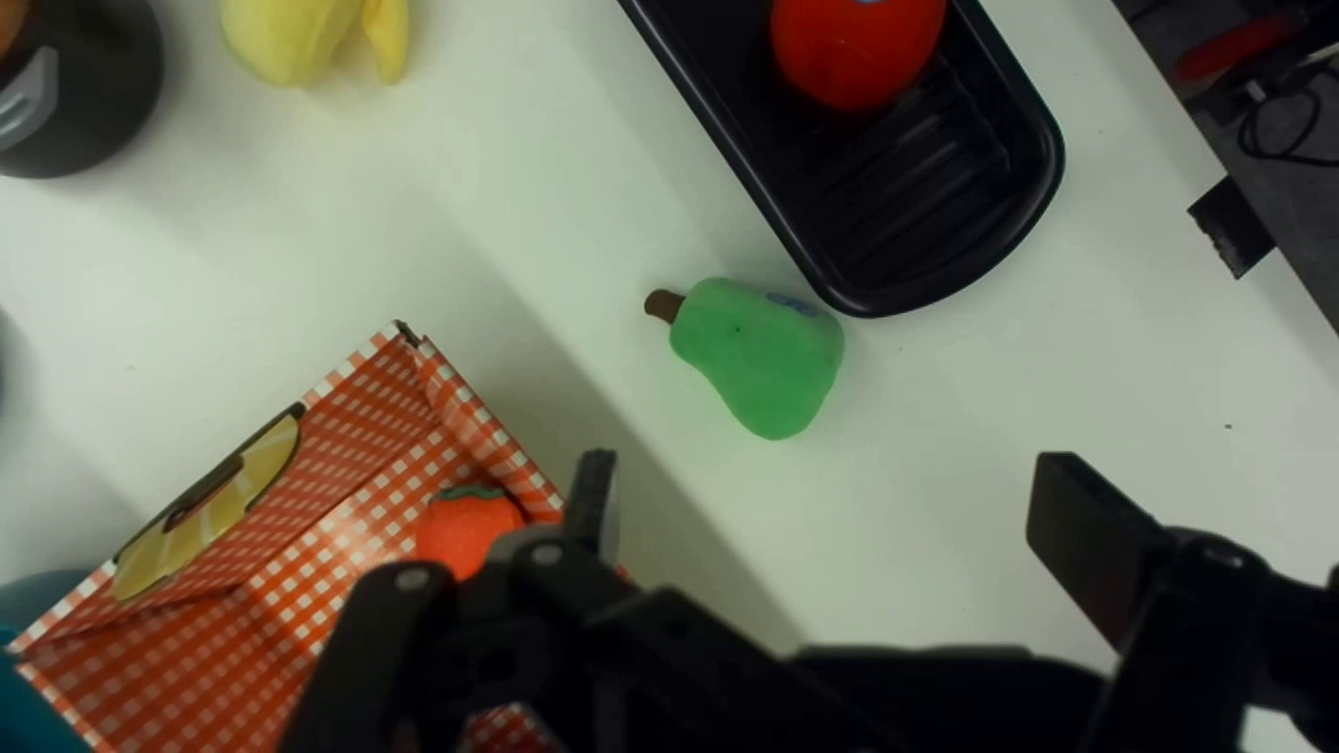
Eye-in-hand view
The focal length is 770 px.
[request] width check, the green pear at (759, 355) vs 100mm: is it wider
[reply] No
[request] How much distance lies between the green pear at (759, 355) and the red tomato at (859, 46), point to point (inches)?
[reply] 5.6
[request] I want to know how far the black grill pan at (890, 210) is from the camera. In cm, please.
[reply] 40.3
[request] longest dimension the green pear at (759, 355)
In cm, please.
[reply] 8.1
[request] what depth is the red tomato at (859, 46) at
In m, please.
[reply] 0.339
